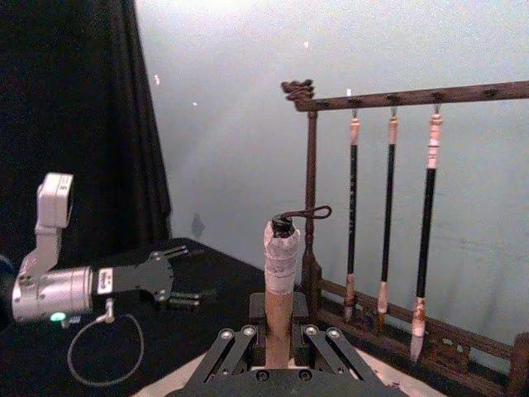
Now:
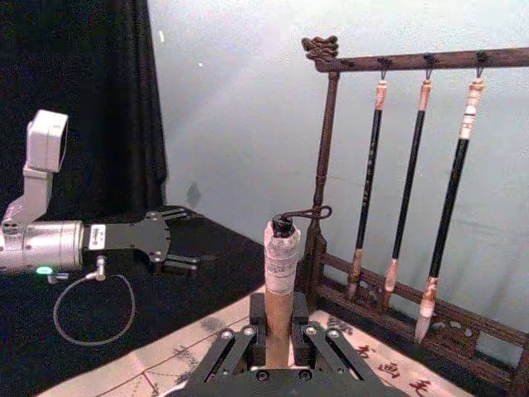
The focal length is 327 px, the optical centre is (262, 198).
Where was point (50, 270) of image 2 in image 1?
[63, 316]
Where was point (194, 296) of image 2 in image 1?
[200, 329]
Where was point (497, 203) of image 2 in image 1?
[477, 221]
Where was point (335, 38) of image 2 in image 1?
[310, 81]
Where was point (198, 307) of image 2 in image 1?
[204, 340]
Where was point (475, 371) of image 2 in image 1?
[470, 387]
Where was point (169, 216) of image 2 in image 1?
[171, 254]
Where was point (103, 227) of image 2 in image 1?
[110, 270]
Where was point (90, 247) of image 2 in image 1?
[99, 291]
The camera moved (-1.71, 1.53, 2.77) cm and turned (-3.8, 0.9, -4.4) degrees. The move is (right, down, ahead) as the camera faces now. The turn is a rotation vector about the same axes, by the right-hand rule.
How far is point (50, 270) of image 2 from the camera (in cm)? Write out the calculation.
In image 1: (63, 316)
Lens distortion: small
Corrected for the turn = (63, 316) rotated by (3.8, -0.9, 4.4) degrees = (52, 278)
Parallax in y = 278 - 270 = 8 px, too small to triangulate
Estimated depth ≈ 35.2 cm
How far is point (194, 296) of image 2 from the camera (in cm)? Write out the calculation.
In image 1: (200, 329)
Lens distortion: small
Corrected for the turn = (200, 329) rotated by (3.8, -0.9, 4.4) degrees = (187, 300)
Parallax in x = 187 - 194 = -7 px, too small to triangulate
Estimated depth ≈ 50.7 cm
